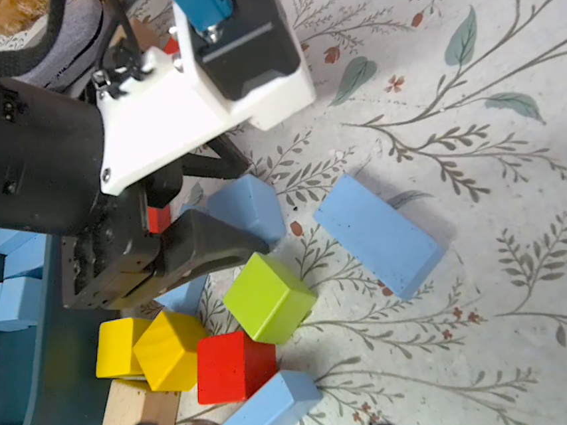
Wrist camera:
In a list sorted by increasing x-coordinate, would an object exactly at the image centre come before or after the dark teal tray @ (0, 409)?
After.
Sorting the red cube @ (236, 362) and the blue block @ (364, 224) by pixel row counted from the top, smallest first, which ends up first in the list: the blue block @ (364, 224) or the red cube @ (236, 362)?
The blue block.
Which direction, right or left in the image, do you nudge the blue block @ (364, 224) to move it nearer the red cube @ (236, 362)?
Left.
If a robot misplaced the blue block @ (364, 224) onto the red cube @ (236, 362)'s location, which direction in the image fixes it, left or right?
Right.
